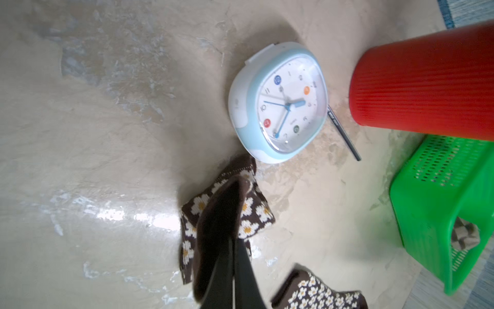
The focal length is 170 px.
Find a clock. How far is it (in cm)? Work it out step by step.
Location: (278, 91)
Opposite edges: (254, 54), (303, 148)
Size in the image = √((303 - 254)² + (148 - 54)²) = 106 px
Actual size ≈ 9.2 cm
Distance from the camera = focal length · actual size / size in the image = 170 · 9.2 / 106 = 14.8 cm
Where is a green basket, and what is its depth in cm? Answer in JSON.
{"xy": [443, 183], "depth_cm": 28.1}
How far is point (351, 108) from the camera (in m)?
0.237
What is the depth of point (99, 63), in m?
0.121
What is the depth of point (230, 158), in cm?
17.8
